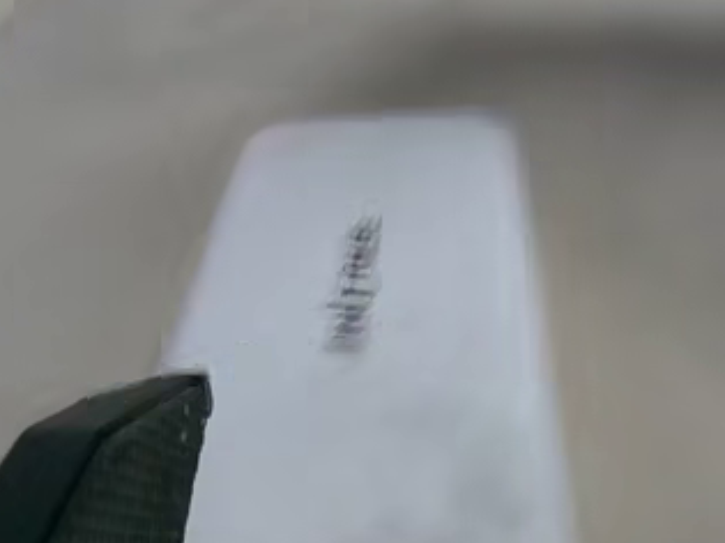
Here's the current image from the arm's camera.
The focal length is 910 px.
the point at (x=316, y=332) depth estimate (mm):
189
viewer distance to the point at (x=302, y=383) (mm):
178
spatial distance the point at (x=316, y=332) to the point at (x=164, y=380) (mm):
92
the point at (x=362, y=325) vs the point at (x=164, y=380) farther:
point at (x=362, y=325)
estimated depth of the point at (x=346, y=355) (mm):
183
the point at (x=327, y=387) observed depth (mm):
176
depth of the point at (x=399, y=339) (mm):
185
